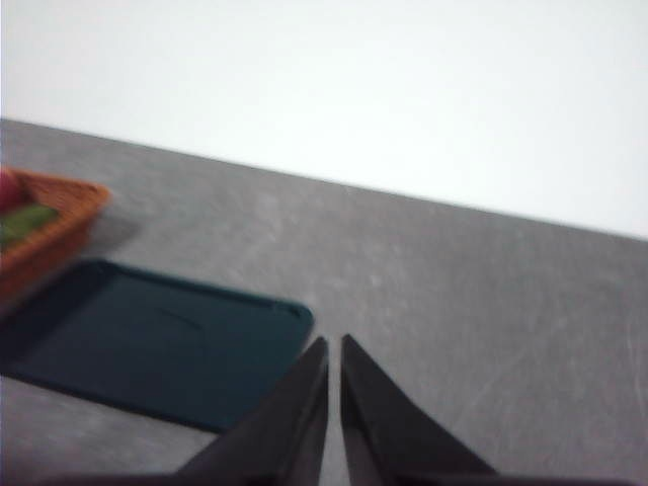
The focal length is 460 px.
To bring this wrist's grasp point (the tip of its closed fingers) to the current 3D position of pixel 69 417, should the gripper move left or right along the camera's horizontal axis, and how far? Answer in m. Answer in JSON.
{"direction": "left", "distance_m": 0.195}

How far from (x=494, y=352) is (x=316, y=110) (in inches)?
18.58

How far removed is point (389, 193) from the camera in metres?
0.765

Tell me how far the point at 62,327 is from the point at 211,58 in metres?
0.505

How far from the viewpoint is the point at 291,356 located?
410 mm

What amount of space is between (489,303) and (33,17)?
0.876m

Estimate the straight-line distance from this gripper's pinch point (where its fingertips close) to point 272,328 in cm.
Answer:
32.8

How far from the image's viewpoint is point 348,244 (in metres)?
0.604

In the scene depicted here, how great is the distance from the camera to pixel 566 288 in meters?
0.571

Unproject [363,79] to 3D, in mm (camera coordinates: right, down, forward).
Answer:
(49, -249, 701)

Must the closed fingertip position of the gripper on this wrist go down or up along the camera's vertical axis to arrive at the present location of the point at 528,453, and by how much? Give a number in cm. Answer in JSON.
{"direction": "down", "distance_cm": 13.4}

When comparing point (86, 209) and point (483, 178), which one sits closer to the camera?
point (86, 209)

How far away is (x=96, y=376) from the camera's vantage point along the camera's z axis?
369 mm

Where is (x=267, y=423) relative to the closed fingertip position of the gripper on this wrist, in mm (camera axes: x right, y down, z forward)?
(-12, 2, -43)

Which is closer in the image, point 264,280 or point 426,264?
point 264,280

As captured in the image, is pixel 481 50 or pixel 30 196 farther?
pixel 481 50

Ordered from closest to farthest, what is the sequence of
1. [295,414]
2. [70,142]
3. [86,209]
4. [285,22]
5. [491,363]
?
1. [295,414]
2. [491,363]
3. [86,209]
4. [285,22]
5. [70,142]

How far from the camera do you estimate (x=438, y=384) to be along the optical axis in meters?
0.408

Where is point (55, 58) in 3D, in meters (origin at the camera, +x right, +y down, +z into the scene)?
(-0.492, -0.327, 0.814)

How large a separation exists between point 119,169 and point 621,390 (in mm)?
723

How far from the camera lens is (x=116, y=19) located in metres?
0.756

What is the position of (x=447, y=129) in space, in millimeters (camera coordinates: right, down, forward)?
(176, -173, 703)

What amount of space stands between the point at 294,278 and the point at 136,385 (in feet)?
0.676

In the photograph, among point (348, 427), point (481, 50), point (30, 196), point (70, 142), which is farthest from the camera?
point (70, 142)

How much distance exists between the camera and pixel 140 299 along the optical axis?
459 mm

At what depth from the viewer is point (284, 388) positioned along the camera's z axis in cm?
9.3

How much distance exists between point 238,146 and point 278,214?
0.706 feet
